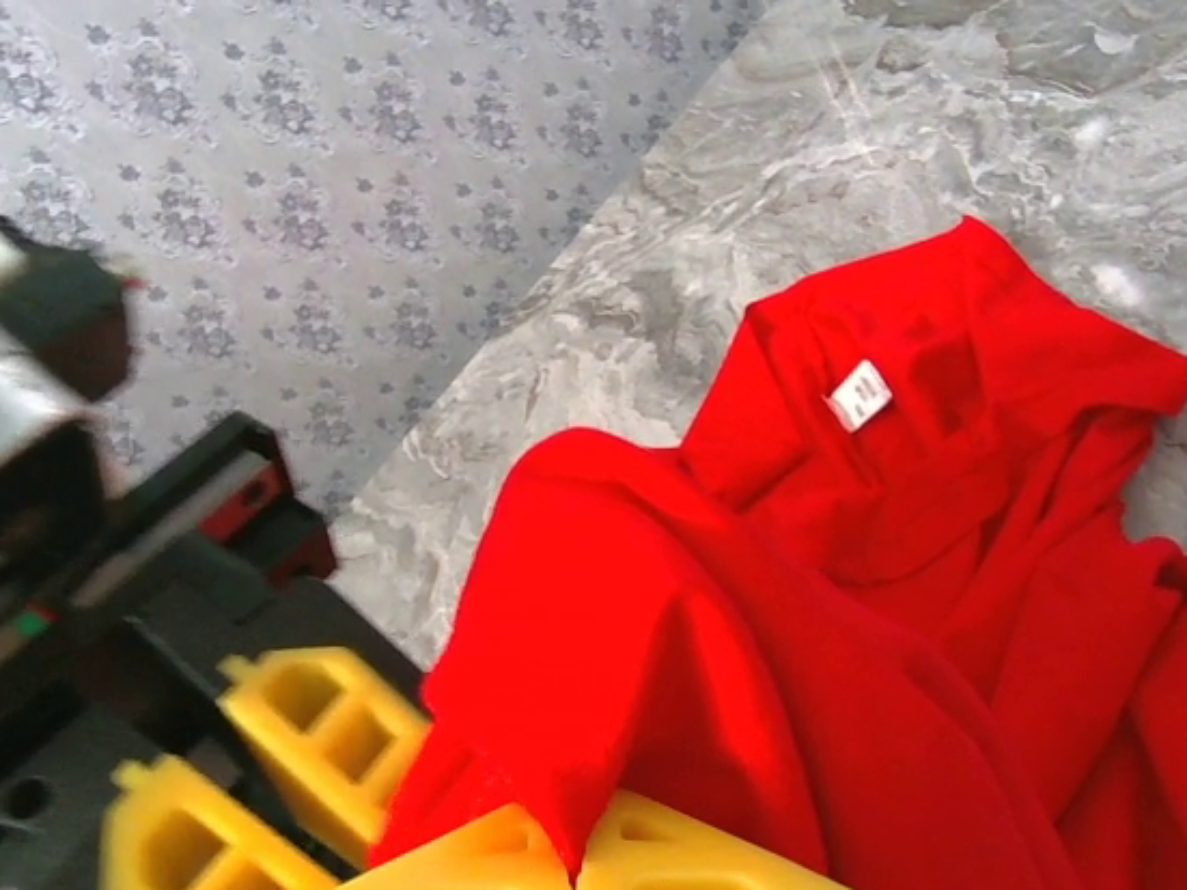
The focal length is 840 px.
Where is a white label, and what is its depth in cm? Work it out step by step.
Location: (864, 393)
Edges: (838, 418), (880, 377)
Span in the image = sqrt((880 - 838)^2 + (418 - 377)^2) = 59 px
True span: about 2.8 cm
Distance = focal length * true span / span in the image = 840 * 2.8 / 59 = 39.9 cm
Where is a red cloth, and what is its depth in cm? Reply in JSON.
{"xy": [979, 615], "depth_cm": 29.0}
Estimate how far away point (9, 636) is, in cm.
13.1
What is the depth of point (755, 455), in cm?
44.5
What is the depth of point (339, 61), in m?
0.636
